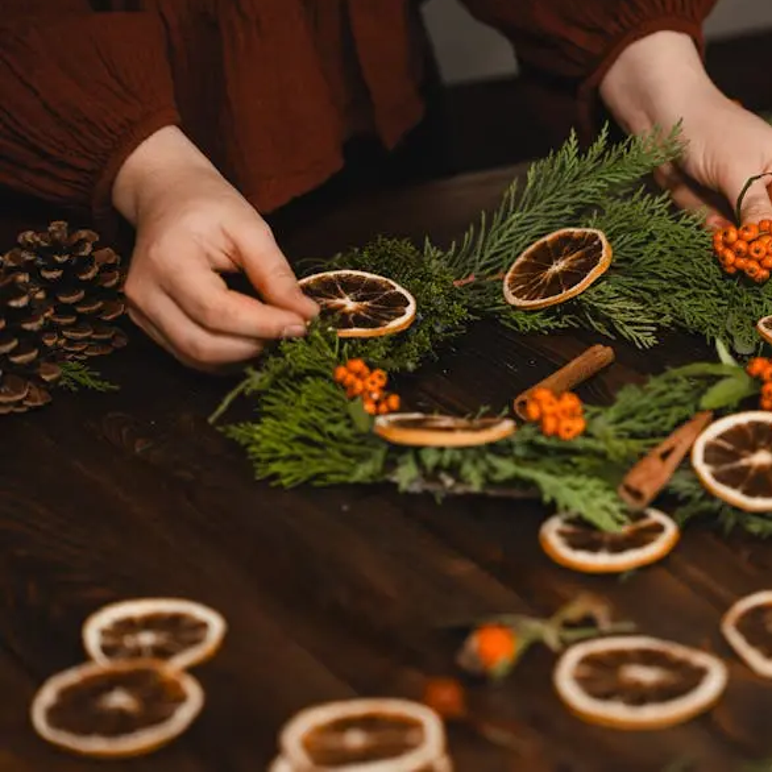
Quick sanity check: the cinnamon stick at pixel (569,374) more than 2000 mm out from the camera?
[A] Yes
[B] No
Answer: [B]
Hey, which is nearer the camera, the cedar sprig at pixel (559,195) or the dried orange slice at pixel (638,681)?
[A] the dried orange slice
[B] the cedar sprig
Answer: [A]
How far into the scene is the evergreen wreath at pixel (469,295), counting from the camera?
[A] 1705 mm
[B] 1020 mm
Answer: [B]
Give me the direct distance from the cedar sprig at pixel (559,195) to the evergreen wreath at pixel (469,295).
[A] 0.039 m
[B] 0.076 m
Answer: [B]
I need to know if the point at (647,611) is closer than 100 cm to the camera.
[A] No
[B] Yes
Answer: [B]
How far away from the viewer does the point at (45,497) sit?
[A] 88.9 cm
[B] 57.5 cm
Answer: [A]
